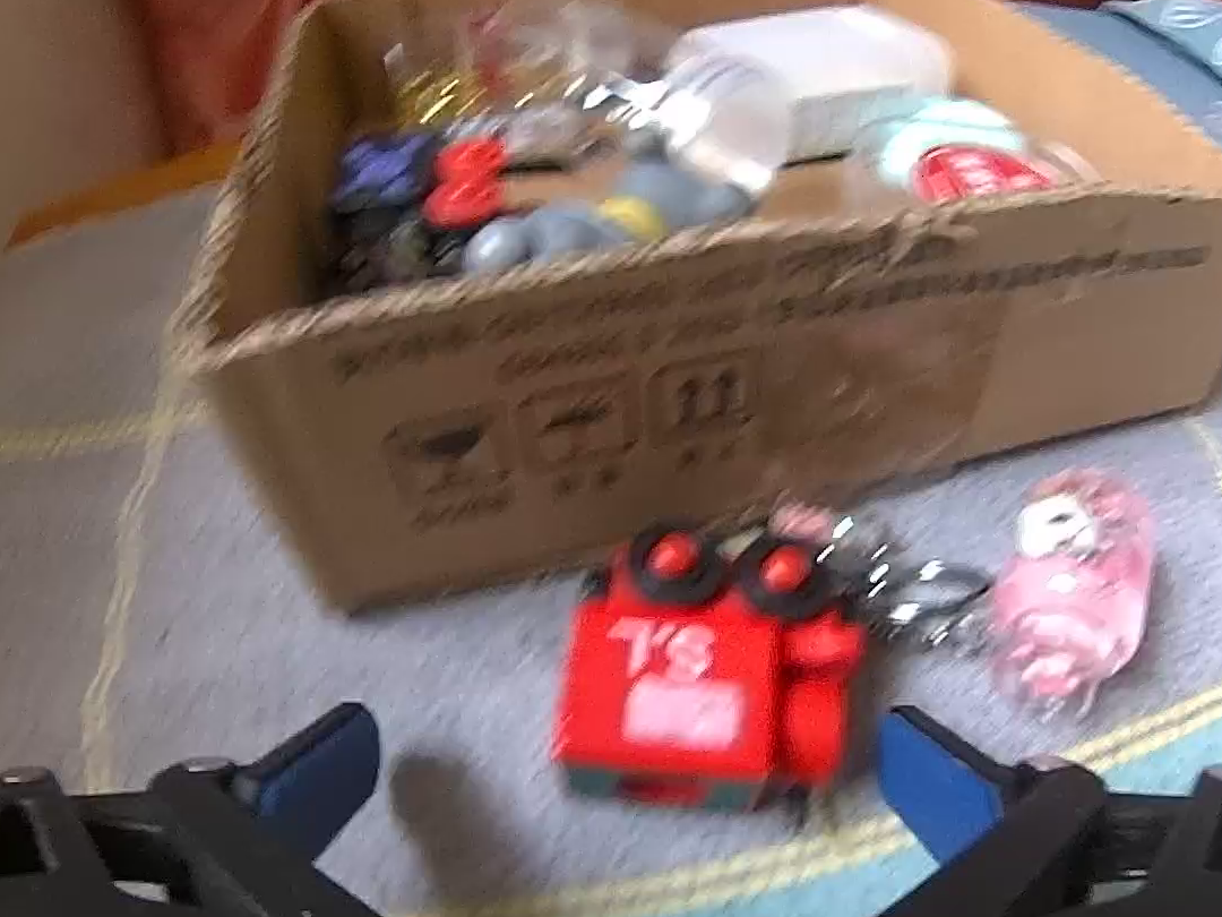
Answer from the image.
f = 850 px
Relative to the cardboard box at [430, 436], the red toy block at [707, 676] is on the right in the image.
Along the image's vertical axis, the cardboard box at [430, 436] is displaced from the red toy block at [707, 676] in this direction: up.
